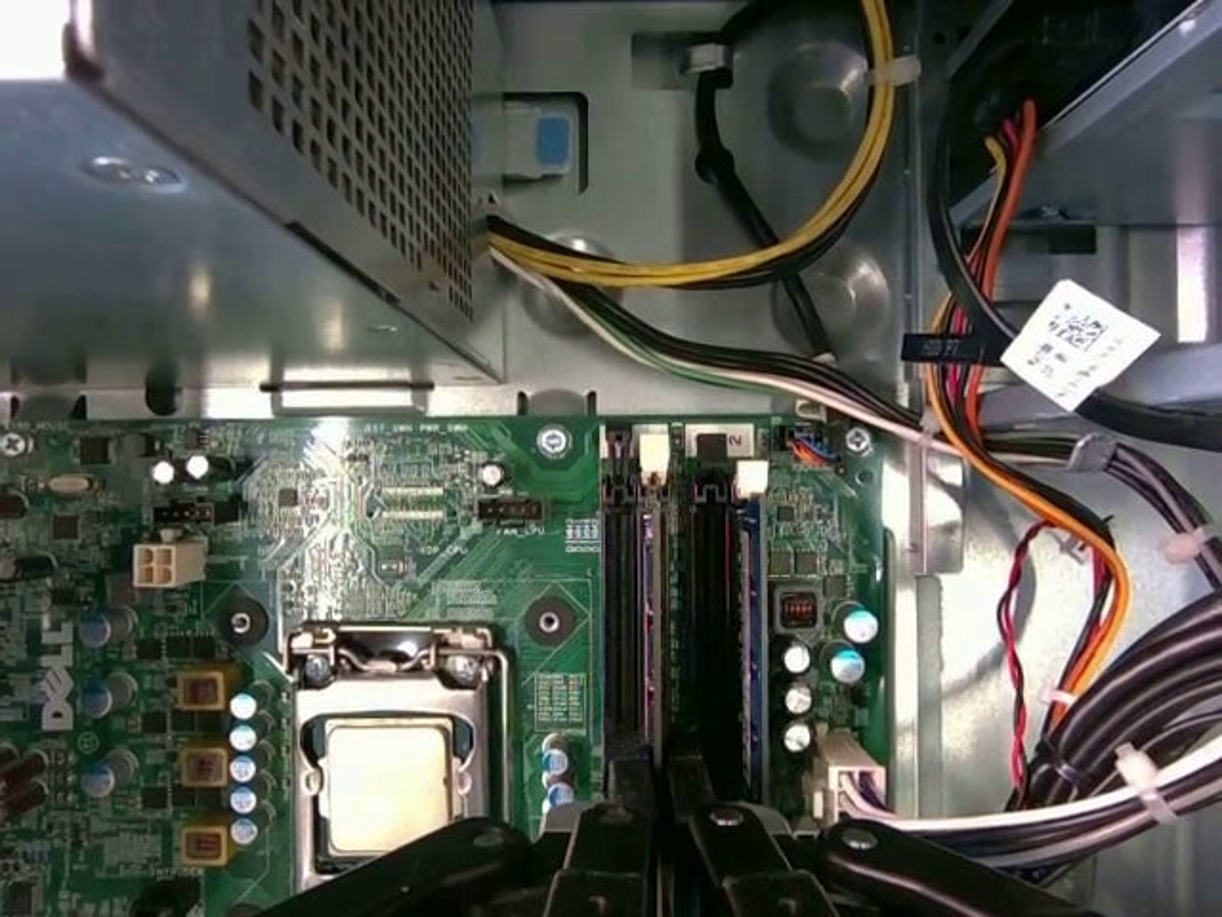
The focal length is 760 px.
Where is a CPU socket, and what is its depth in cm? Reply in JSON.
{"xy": [401, 707], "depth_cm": 17.6}
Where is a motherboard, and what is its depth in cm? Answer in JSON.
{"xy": [298, 644], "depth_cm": 17.9}
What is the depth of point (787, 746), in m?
0.17
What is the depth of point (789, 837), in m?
0.10
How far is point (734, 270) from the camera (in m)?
0.16
